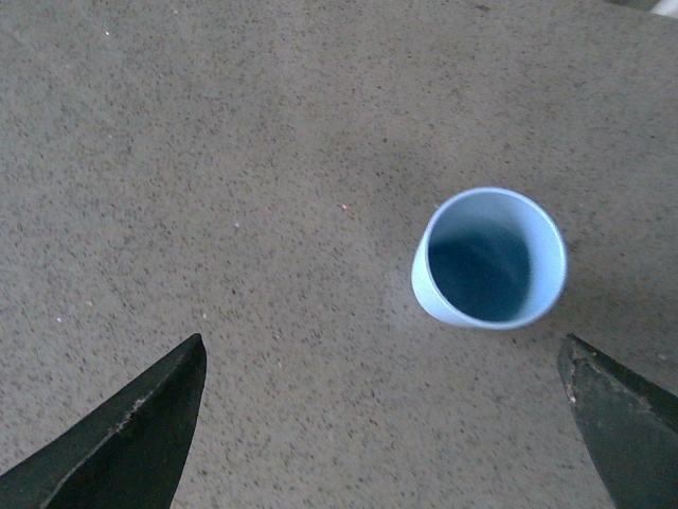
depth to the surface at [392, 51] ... 388 millimeters.
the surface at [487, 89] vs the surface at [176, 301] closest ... The surface at [176, 301].
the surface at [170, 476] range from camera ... 84 millimeters.
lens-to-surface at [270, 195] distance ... 346 millimeters.
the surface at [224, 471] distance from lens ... 290 millimeters.
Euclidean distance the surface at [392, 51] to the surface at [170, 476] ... 395 millimeters.
